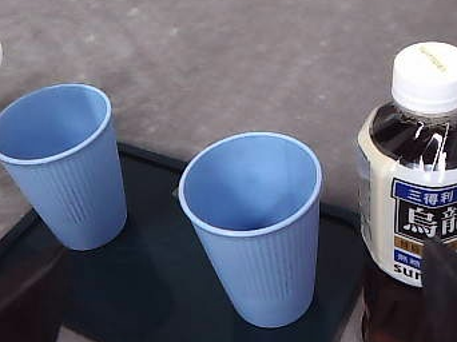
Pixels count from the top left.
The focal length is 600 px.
1. Which half of the photo could you skip when looking for the dark oolong tea bottle @ <426, 199>, left or right?
left
2. Which half of a mirrored copy of this photo contains the dark oolong tea bottle @ <426, 199>, right or left?
left
3. Which way should the dark tray @ <140, 299> be pushed to move it toward the nearest side edge of the photo, left or right?
left
4. Hit the dark tray @ <140, 299> from its right side, as seen in the image: would it move toward the picture's middle?
no
